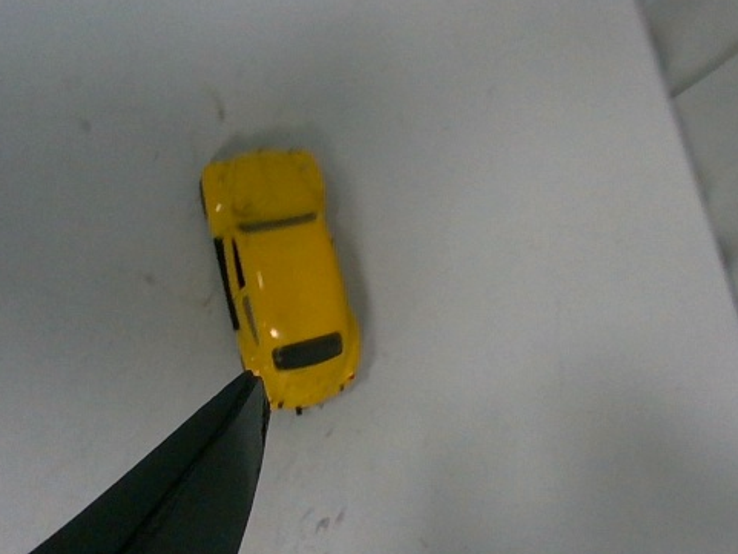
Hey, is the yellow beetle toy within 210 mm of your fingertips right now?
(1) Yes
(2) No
1
